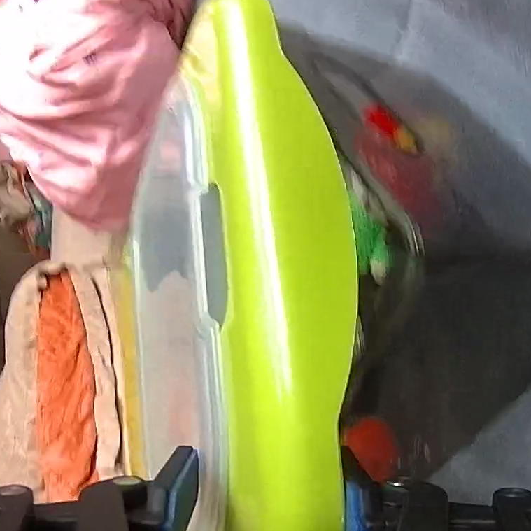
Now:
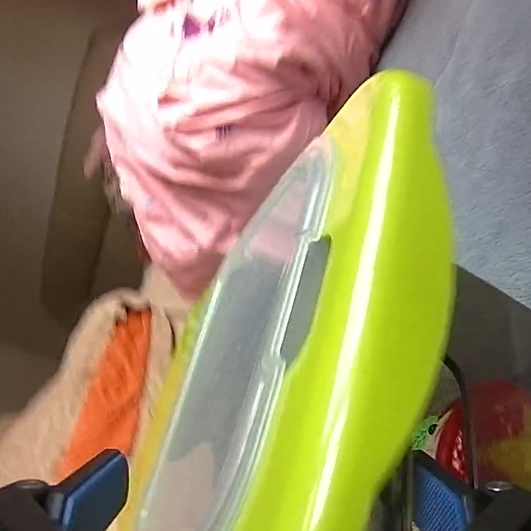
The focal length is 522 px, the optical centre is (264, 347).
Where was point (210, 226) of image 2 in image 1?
[100, 144]
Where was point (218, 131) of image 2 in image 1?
[86, 59]
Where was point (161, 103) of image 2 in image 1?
[32, 58]
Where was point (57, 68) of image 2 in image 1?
out of view
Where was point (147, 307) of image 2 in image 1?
[63, 267]
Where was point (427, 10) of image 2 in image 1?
out of view
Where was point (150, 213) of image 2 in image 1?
[44, 165]
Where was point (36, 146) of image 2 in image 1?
out of view
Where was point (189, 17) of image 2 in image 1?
out of view
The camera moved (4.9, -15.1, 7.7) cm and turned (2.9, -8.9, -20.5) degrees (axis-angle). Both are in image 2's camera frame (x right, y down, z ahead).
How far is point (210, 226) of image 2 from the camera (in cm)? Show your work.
Match in image 1: (100, 144)
Lens distortion: too large to triangulate
Depth by eye ≈ 65.4 cm
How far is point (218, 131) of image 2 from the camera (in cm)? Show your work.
Match in image 1: (86, 59)
Lens distortion: too large to triangulate
Depth by eye ≈ 55.2 cm
